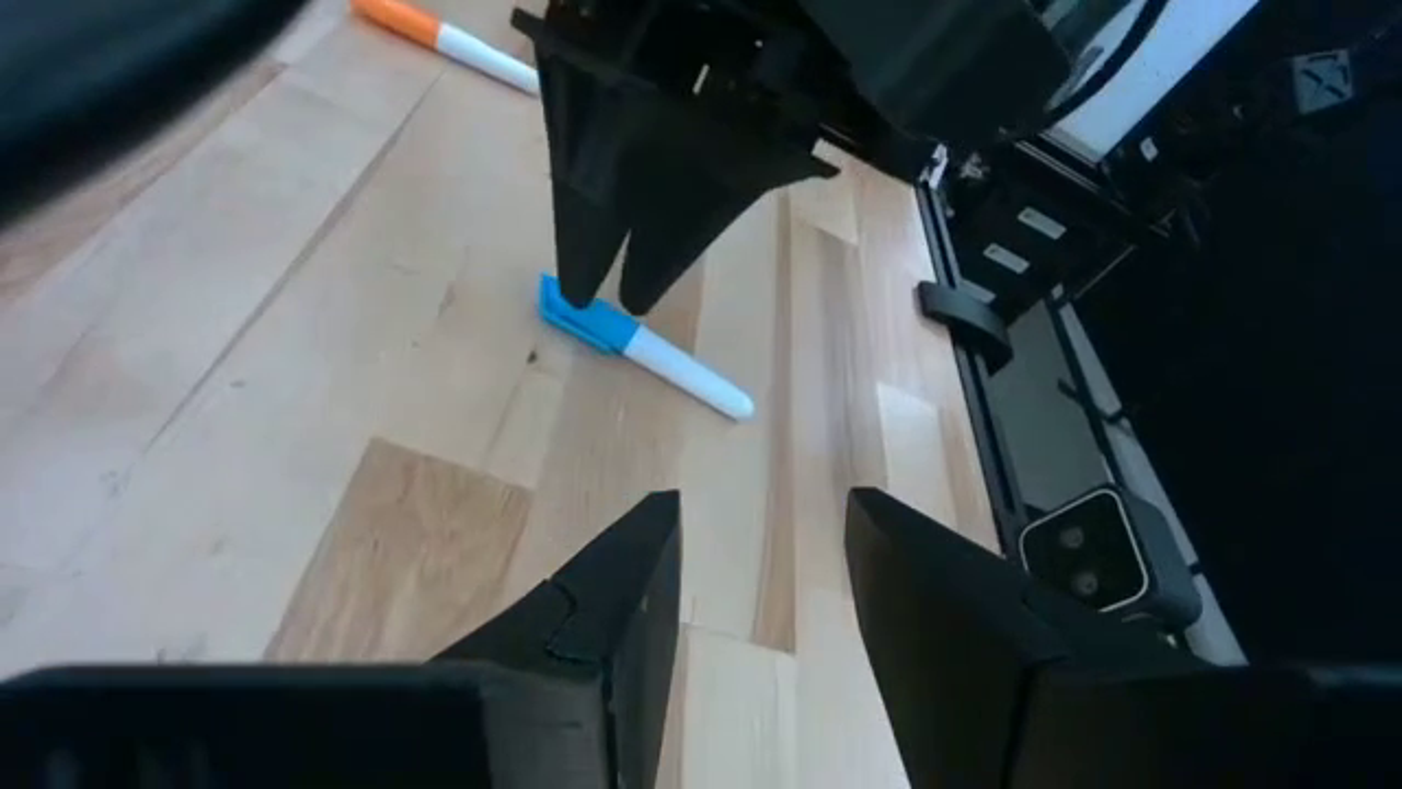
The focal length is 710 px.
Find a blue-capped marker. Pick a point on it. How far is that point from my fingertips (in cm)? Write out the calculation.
Where the fingertips would meet: at (771, 525), depth ≈ 11.0 cm
Blue-capped marker: at (610, 329), depth ≈ 24.7 cm
Ahead = object depth - fingertip depth = 24.7 - 11.0 = 13.7 cm
Right of the fingertips ≈ -4.3 cm
Down from the fingertips ≈ -4.4 cm
Distance = √(ahead² + right² + down²) = √(13.7² + (-4.3)² + (-4.4)²) = 15.0 cm
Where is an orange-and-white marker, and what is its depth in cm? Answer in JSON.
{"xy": [454, 40], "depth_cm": 31.3}
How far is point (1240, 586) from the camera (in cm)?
177.8
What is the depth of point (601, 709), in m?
0.055
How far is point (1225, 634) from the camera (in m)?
1.766
